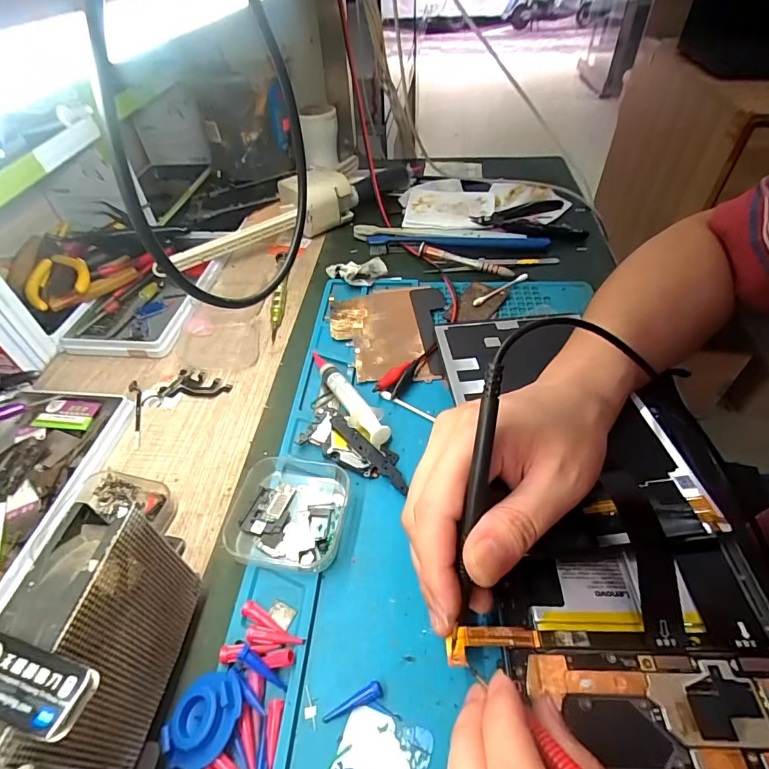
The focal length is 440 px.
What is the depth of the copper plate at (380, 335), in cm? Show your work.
Edge pixels: (330, 305), (444, 305)
Physical size across the line of sight ≈ 9.6 cm
Size in the image = 444 - 330 = 114 px
Depth = focal length * physical size / size in the image = 440 * 9.6 / 114 = 37.1 cm
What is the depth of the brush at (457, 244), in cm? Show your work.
Edge pixels: (365, 242), (550, 245)
Physical size across the line of sight ≈ 19.4 cm
Size in the image = sqrt((550 - 365)^2 + (245 - 242)^2) = 185 px
Depth = focal length * physical size / size in the image = 440 * 19.4 / 185 = 46.1 cm
